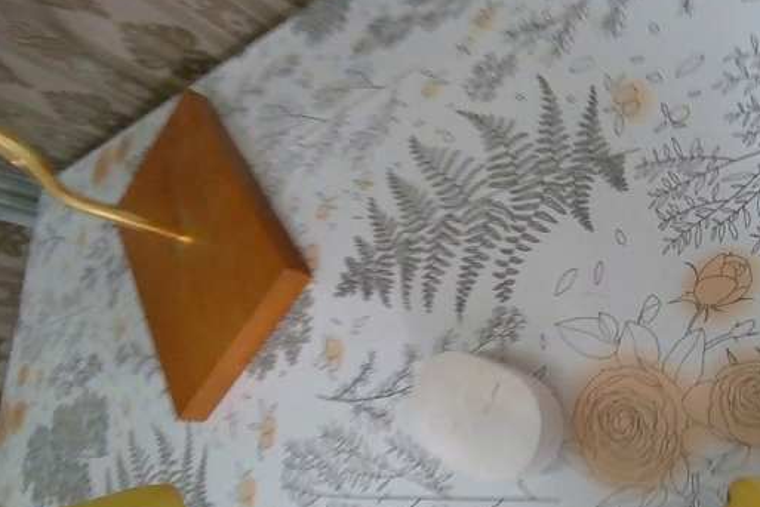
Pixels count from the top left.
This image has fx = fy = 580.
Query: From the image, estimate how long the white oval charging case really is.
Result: That's around 6.0 cm.
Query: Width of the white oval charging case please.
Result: 4.2 cm
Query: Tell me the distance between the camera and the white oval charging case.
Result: Depth: 20.3 cm.
